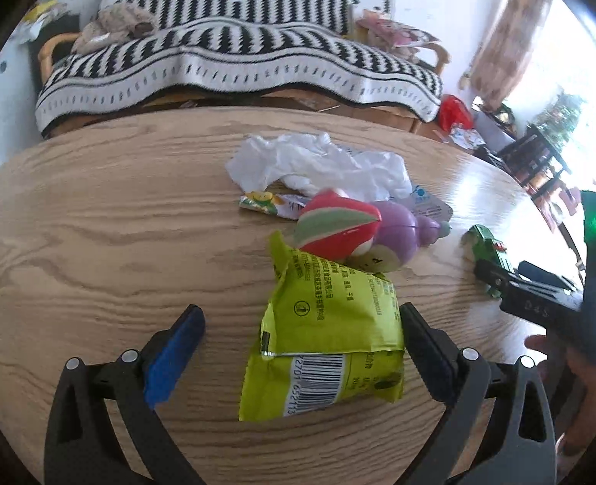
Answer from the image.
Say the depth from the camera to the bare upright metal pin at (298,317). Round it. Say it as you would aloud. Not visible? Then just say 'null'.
null

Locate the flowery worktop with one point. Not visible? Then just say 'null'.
null

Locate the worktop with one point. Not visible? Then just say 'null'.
(105,240)

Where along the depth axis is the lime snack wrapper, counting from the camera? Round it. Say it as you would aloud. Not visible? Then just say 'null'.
eight centimetres

